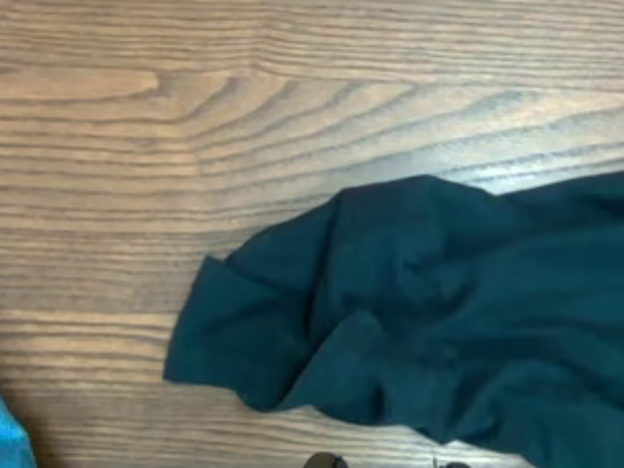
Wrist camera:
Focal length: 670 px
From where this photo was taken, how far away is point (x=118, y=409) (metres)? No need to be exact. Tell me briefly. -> The scene depth at point (x=118, y=409) is 0.33 m.
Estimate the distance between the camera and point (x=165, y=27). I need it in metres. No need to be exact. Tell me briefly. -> Judging by eye, point (x=165, y=27) is 0.35 m from the camera.
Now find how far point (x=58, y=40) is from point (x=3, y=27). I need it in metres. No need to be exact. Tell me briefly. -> The Euclidean distance from point (x=3, y=27) to point (x=58, y=40) measures 0.03 m.
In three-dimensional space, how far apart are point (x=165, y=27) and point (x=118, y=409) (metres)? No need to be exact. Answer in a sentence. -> In the real scene, point (x=165, y=27) and point (x=118, y=409) are separated by 0.19 m, point to point.
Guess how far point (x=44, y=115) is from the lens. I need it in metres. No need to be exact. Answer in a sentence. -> From the viewpoint of this photo, point (x=44, y=115) is 0.35 m away.
